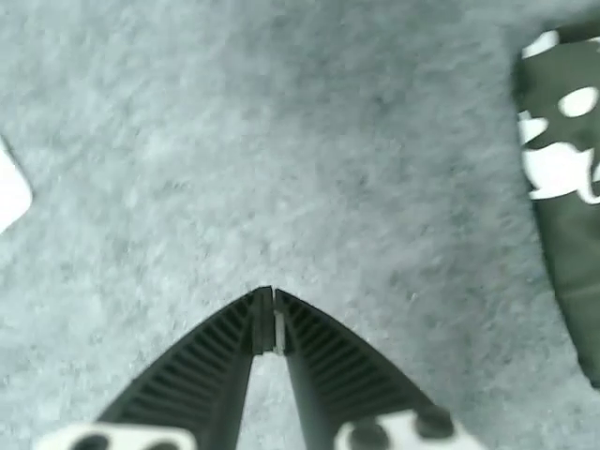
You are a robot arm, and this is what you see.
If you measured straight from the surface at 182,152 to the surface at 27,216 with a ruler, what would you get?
approximately 7.2 centimetres

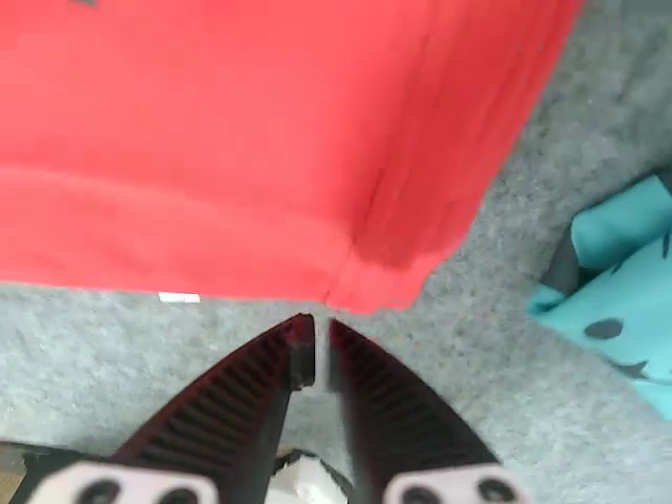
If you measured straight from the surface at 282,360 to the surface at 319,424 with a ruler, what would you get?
approximately 14.0 centimetres

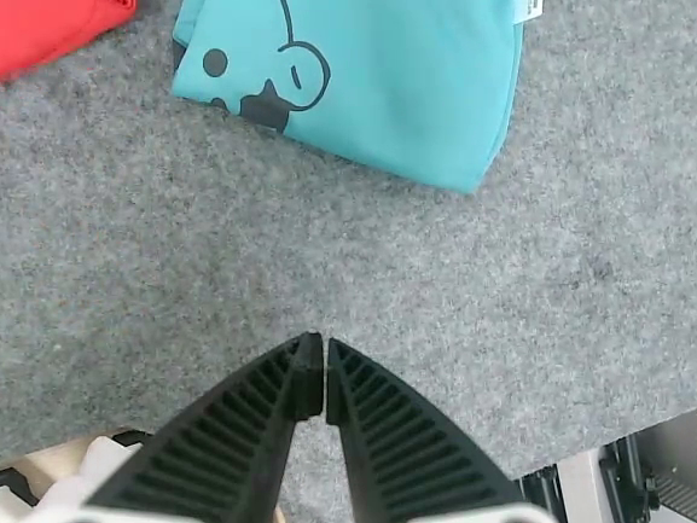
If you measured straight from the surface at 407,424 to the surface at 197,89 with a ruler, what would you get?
approximately 17.5 centimetres

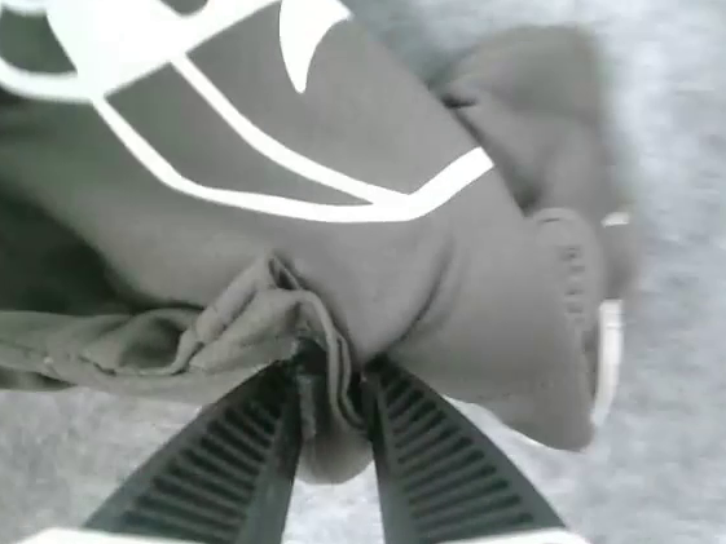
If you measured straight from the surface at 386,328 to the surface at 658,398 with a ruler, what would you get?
approximately 12.4 centimetres

